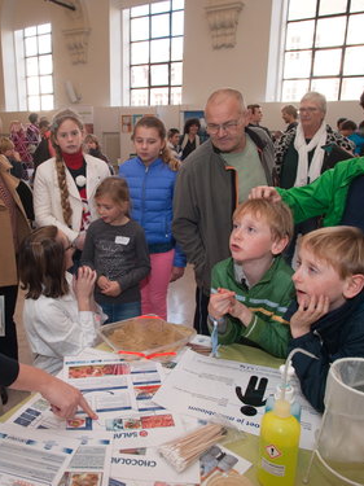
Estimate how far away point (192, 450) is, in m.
0.966
